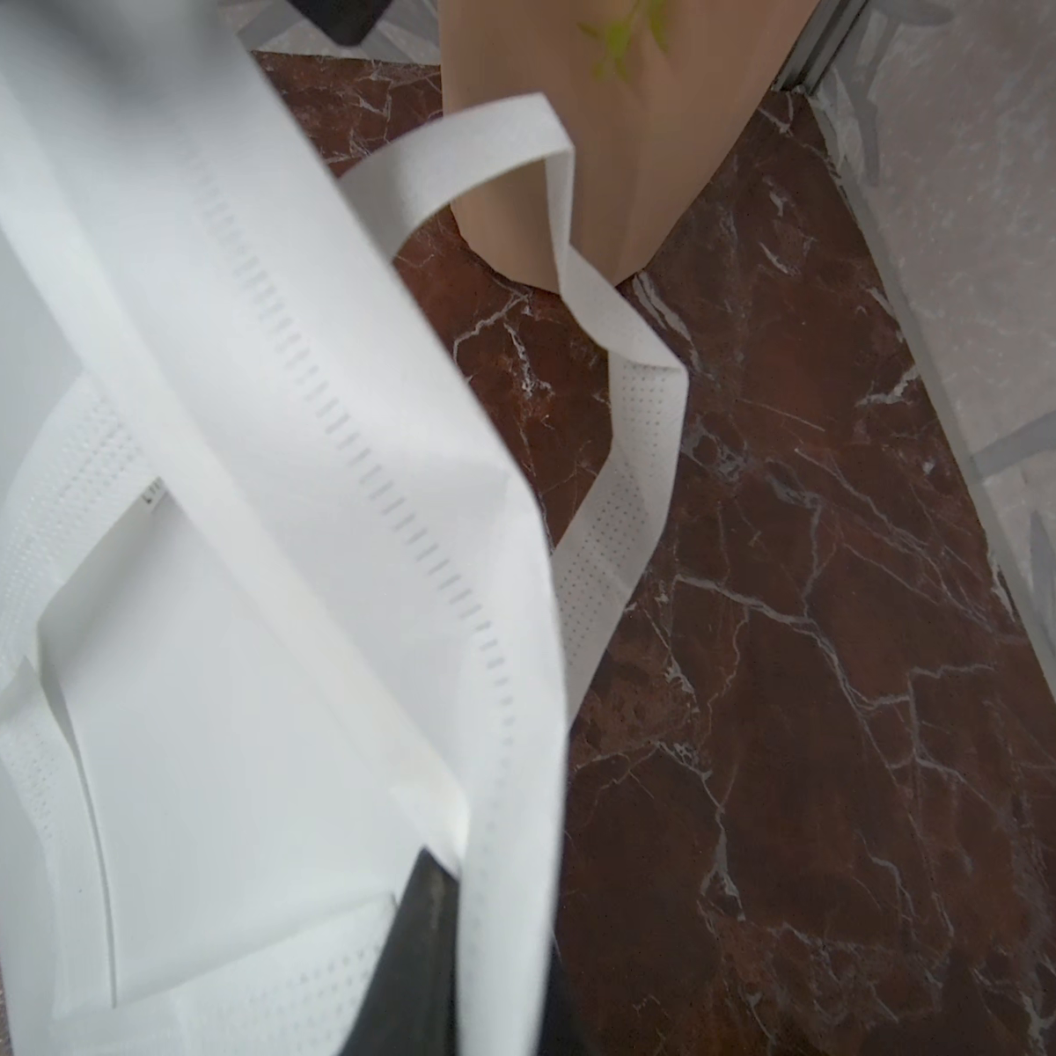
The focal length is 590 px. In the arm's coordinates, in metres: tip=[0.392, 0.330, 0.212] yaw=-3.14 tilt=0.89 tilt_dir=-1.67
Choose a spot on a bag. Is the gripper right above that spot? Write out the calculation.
Bag: pixel (177, 310)
Going straight down, the gripper lands at: (414, 835)
Error right in the picture ≈ -0.045 m
Error up in the picture ≈ 0.063 m
Picture right, in the arm's axes = (cos(yaw), sin(yaw)) = (cos(-3.14), sin(-3.14)) = (-1.000, -0.002)
Picture up, in the arm's axes = (-sin(yaw), cos(yaw)) = (0.002, -1.000)
Move = error right × picture right + error up × picture up = -0.045 × (-1.000, -0.002) + 0.063 × (0.002, -1.000) = (0.045, -0.063) m
Goal = tip + move = (0.392, 0.330) + (0.045, -0.063) = (0.437, 0.267) m
Length of the move = √(0.045² + (-0.063)²) = 0.077 m
Lined up (within 0.02 m)? 0.077 ≥ 0.02, so no
